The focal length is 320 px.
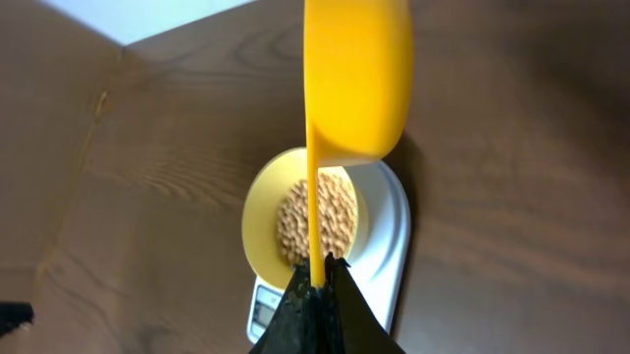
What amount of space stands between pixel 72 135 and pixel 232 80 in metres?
0.557

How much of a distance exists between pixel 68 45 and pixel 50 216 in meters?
0.424

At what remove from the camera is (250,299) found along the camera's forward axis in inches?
14.82

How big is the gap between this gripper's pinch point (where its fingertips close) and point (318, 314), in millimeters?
24

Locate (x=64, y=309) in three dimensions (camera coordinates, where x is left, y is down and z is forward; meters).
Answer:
(0.508, 0.276, 0.650)

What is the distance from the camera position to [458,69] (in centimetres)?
30.3

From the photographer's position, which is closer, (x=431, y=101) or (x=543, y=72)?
(x=543, y=72)

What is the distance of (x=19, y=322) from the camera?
0.236 m

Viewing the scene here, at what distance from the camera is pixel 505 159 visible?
10.24 inches

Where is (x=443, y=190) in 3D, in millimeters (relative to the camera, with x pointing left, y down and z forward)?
(-116, 13, 282)

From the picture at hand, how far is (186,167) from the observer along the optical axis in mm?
526

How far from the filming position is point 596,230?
217 mm

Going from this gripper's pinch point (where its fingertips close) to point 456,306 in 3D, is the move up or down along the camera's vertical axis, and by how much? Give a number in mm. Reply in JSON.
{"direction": "down", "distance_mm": 70}

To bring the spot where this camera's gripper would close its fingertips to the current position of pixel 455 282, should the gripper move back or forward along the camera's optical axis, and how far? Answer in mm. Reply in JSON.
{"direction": "forward", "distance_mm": 163}

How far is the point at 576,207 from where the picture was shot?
0.227 meters

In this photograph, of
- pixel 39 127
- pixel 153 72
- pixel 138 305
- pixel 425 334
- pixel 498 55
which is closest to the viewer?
pixel 425 334

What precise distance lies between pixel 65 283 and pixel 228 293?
0.514 metres

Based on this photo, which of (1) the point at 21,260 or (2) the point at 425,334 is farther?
(1) the point at 21,260

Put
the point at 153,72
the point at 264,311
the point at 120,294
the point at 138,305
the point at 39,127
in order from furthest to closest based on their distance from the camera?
the point at 39,127
the point at 153,72
the point at 120,294
the point at 138,305
the point at 264,311

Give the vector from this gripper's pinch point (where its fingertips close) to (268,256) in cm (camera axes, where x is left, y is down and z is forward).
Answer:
(4.0, 4.0, 19.8)

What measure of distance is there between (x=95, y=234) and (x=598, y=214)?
2.579ft

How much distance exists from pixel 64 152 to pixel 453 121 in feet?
2.948

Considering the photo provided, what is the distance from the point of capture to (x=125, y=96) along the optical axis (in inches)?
29.89

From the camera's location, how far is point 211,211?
1.512 feet

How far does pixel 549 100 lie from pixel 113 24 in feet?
2.920

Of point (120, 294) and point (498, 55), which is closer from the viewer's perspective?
point (498, 55)

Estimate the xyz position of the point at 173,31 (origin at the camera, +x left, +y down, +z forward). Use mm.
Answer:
(303, -315, 696)
